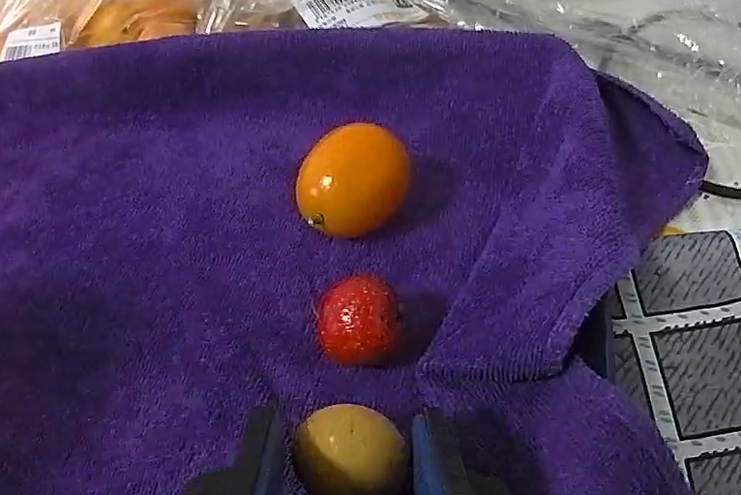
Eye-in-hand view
Would someone who claims the purple towel near [21, 399] lies left of the image centre be mistaken?
(A) yes
(B) no
Answer: (B)
Someone facing the camera is told to glance toward the purple towel near [21, 399]. With 12 o'clock straight ahead, should they glance nearer 9 o'clock or 3 o'clock?
(A) 3 o'clock
(B) 9 o'clock
Answer: (A)
